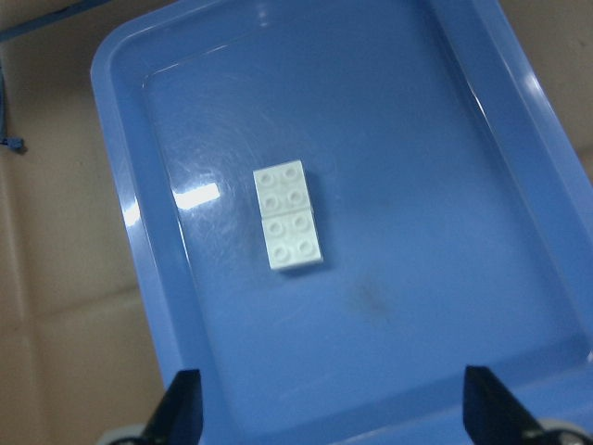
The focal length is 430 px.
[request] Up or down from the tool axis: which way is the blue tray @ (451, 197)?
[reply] up
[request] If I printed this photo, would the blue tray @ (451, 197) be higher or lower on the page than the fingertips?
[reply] higher
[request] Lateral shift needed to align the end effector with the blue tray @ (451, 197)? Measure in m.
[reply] 0.085 right
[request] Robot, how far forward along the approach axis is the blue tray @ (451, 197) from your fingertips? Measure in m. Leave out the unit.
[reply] 0.118
